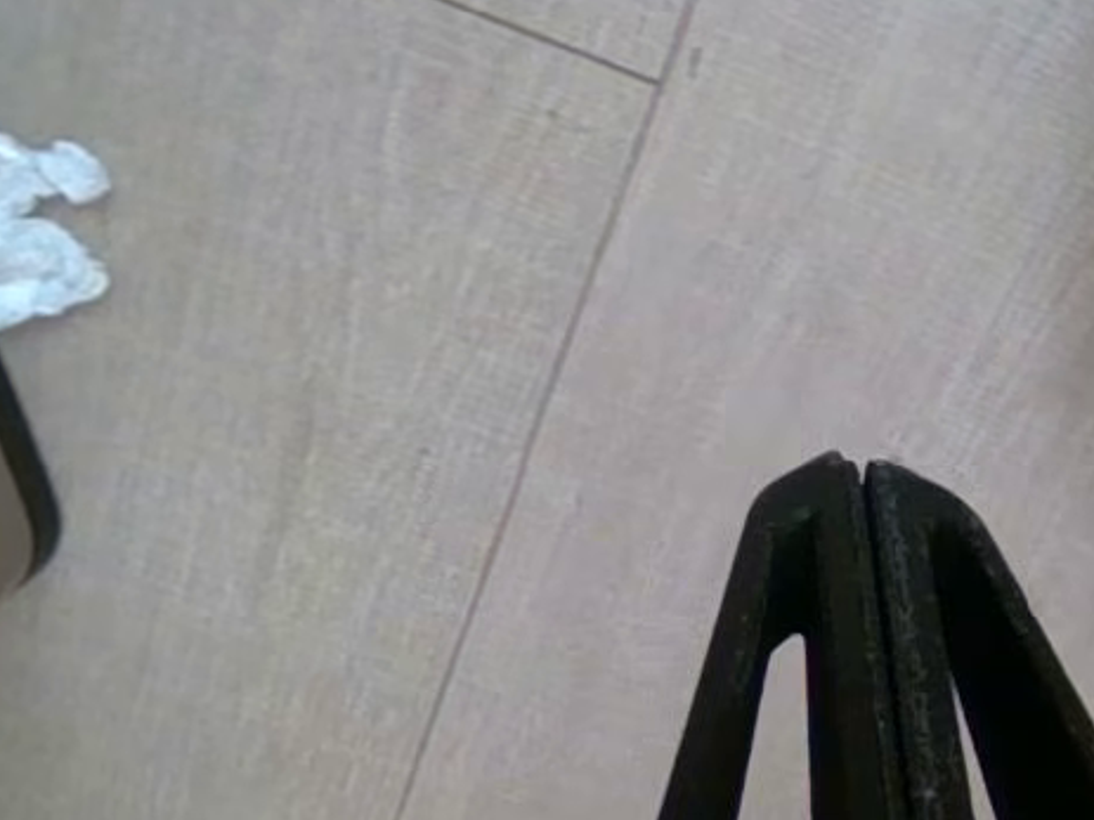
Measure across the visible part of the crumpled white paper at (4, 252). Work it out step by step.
Actual size ≈ 5.1 cm
Edge pixels: (3, 329), (8, 136)
Apparent size = √((8 - 3)² + (329 - 136)²) = 193 px
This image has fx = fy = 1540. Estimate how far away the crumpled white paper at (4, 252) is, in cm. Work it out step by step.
Distance = focal length × actual size / apparent size = 1540 × 5.1 / 193 = 40.7 cm
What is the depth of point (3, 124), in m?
0.41
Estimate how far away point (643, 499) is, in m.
0.46
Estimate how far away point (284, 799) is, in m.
0.49
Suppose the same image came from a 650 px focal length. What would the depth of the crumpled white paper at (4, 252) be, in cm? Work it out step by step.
Distance = focal length × actual size / apparent size = 650 × 5.1 / 193 = 17.2 cm
